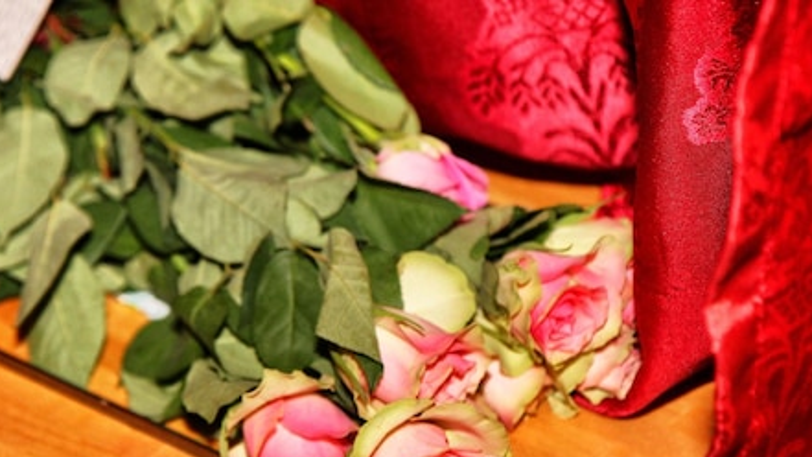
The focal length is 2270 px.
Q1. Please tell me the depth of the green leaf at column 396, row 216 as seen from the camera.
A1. The camera is 34.3 inches from the green leaf at column 396, row 216.

